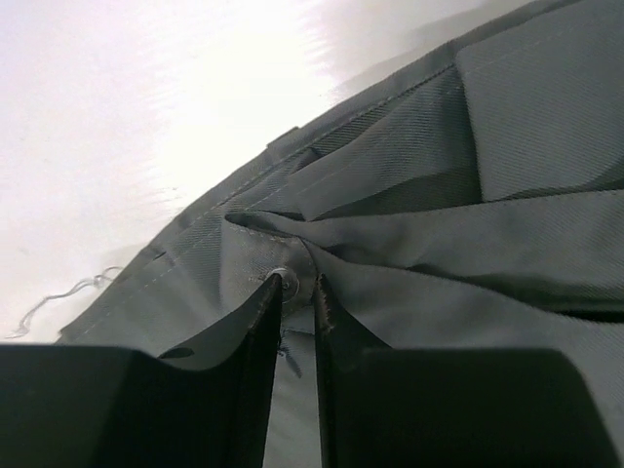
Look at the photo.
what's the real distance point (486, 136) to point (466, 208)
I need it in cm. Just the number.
2.5

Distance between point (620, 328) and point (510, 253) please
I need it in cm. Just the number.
4.2

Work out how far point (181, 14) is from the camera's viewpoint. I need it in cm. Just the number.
13.7

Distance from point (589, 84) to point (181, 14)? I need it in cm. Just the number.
13.6

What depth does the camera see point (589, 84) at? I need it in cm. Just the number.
11.1

